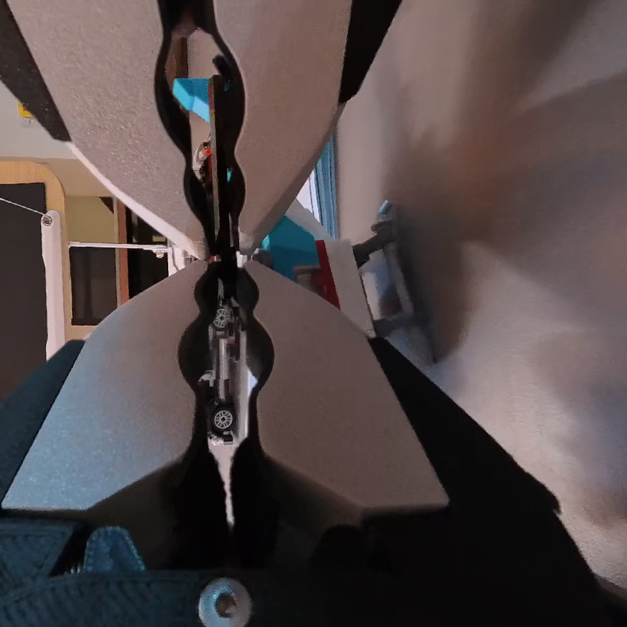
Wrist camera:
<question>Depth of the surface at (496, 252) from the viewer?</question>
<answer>123mm</answer>
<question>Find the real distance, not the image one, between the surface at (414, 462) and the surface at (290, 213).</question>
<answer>98mm</answer>
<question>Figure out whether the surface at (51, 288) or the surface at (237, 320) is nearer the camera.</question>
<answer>The surface at (237, 320)</answer>
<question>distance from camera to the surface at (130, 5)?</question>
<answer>74mm</answer>
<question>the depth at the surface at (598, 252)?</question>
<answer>102mm</answer>
